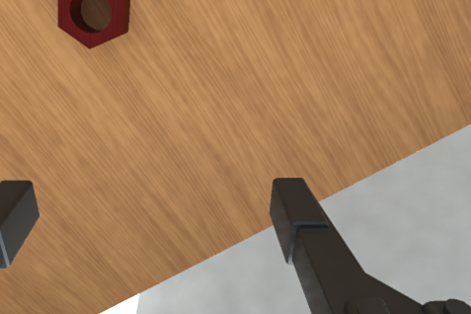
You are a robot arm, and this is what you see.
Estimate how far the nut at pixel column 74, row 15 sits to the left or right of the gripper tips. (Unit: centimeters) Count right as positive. -5.9
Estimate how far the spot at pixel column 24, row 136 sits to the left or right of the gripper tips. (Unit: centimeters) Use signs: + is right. -11.0
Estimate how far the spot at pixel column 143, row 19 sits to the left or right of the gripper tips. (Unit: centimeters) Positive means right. -1.9
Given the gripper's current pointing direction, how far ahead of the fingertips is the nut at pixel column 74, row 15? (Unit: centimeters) 13.0
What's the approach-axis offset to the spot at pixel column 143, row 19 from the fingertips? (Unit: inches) 5.6
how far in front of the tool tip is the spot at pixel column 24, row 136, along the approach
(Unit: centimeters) 13.7
